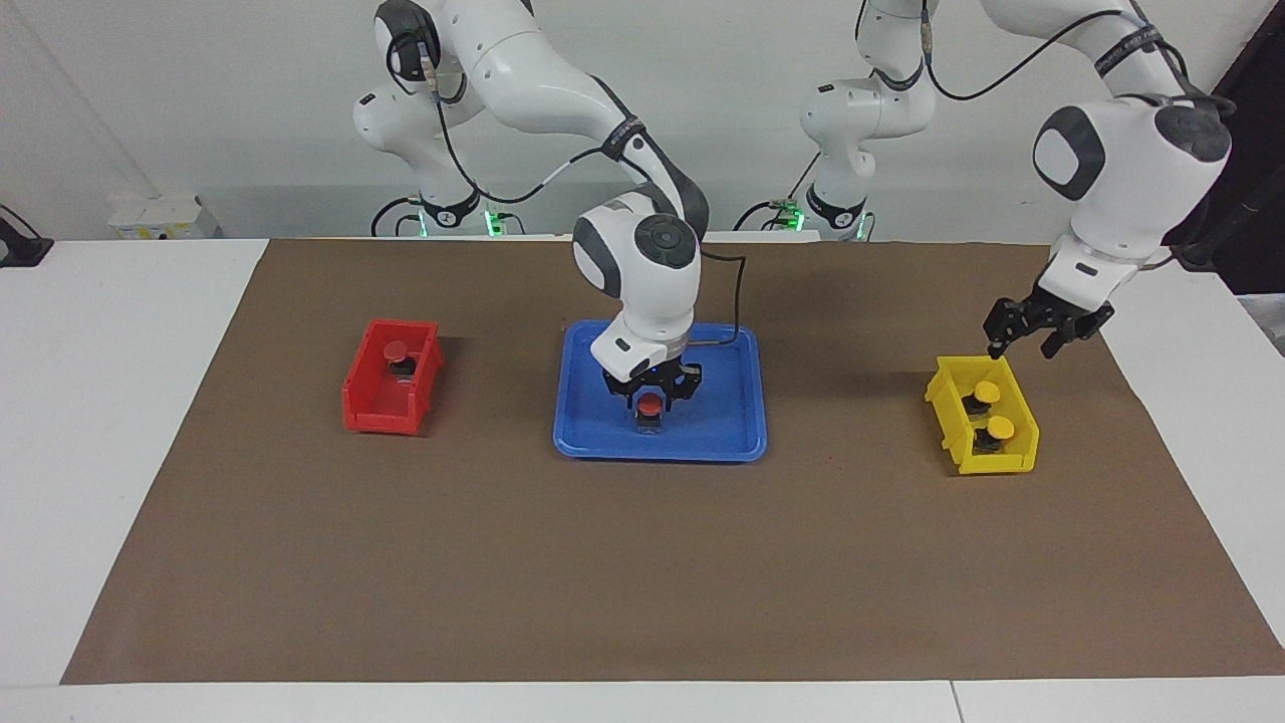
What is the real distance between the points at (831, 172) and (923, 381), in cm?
46.4
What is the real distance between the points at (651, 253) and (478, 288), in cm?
61.3
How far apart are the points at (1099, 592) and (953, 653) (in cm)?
24.5
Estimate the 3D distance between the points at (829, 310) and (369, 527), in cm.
85.4
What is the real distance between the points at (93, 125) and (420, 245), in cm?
118.6
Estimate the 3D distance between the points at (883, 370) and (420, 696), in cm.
86.0
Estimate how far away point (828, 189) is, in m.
1.275
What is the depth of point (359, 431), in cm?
97.6
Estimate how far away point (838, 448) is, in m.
0.987
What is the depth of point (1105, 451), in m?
0.992
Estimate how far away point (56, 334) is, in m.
1.078
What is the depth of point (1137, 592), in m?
0.864
